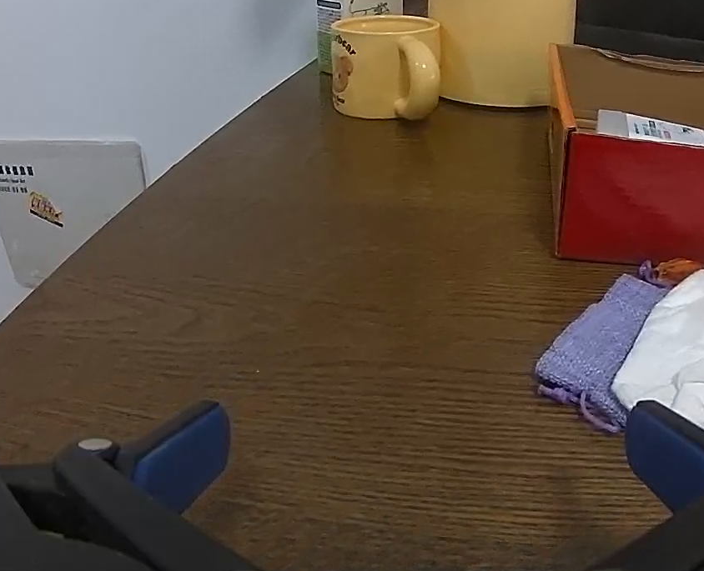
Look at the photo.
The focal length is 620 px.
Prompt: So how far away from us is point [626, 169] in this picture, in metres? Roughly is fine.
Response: 0.27

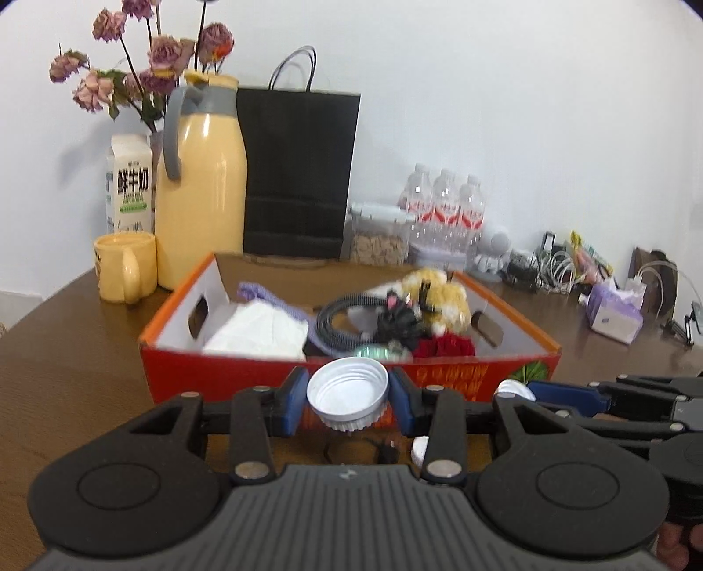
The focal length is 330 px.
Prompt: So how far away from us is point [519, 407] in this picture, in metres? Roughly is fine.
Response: 0.08

